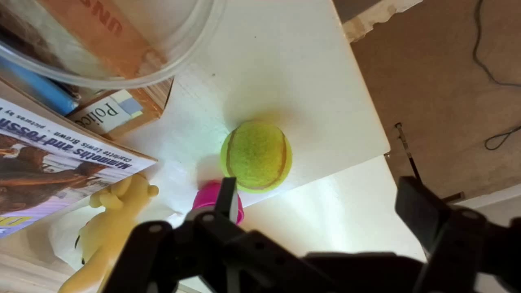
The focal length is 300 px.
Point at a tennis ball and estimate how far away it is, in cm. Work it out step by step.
Pixel: (255, 149)
Edge pixels: (232, 131), (281, 182)
Apparent size = sqrt((281 - 232)**2 + (182 - 131)**2) = 71 px
Real size ~ 5.9 cm
Depth = focal length * real size / apparent size = 300 * 5.9 / 71 = 24.9 cm
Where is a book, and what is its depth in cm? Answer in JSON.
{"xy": [60, 162], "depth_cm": 21.5}
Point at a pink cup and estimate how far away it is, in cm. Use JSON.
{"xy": [205, 200], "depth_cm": 32.0}
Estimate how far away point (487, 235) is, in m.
0.107
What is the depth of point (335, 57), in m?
0.232
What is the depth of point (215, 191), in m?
0.327
